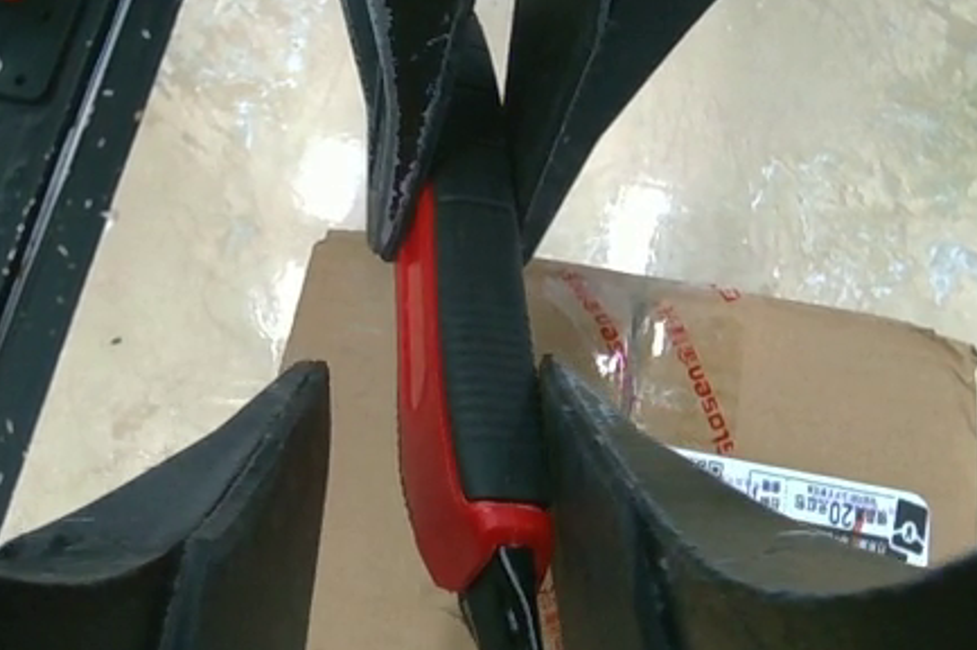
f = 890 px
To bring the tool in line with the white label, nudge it right.
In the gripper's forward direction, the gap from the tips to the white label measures 0.014 metres.
